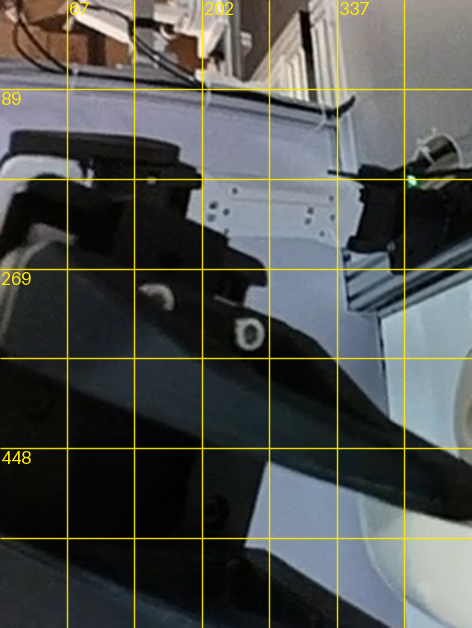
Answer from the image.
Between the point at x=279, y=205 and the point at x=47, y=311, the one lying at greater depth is the point at x=279, y=205.
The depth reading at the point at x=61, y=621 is 8.6 cm.
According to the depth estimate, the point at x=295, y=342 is 13.1 cm from the camera.
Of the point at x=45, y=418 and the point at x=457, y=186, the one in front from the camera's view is the point at x=45, y=418.
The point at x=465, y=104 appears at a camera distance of 68.6 cm.
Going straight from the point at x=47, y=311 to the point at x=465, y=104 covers 69.0 cm.
